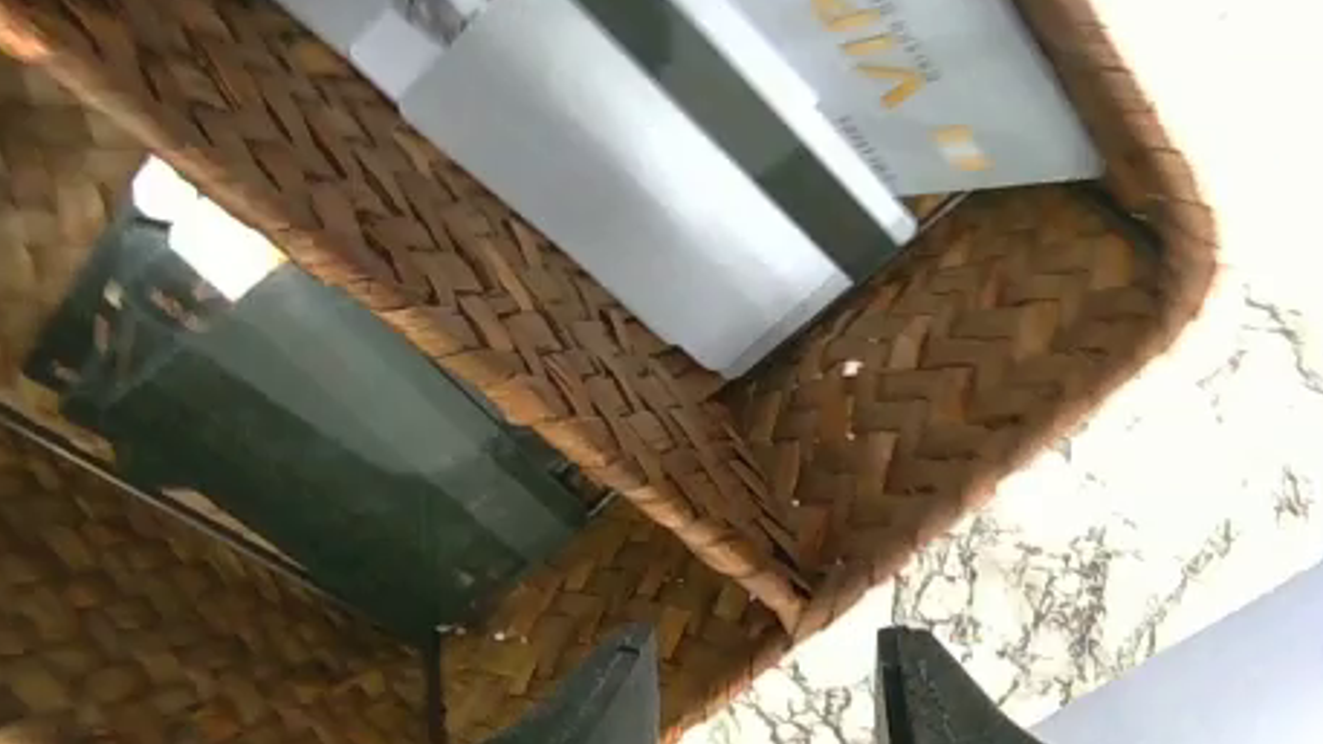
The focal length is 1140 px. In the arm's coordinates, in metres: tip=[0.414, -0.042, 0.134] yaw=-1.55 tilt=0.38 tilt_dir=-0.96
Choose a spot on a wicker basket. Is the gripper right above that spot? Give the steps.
Wicker basket: pixel (79, 30)
Going straight down, the gripper lands at: (677, 418)
Offset right in the image ≈ -0.064 m
Offset up in the image ≈ 0.072 m
Image right, in the arm's axes = (cos(yaw), sin(yaw)) = (cos(-1.55), sin(-1.55)) = (0.021, -1.000)
Image up, in the arm's axes = (-sin(yaw), cos(yaw)) = (1.000, 0.021)
Move = offset right * image right + offset up * image up = -0.064 * (0.021, -1.000) + 0.072 * (1.000, 0.021) = (0.071, 0.066) m
New position = tip + move = (0.414, -0.042) + (0.071, 0.066) = (0.485, 0.024) m
Distance to move = sqrt(0.071^2 + 0.066^2) = 0.097 m
Lined up (within 0.02 m)? 0.097 >= 0.02, so no
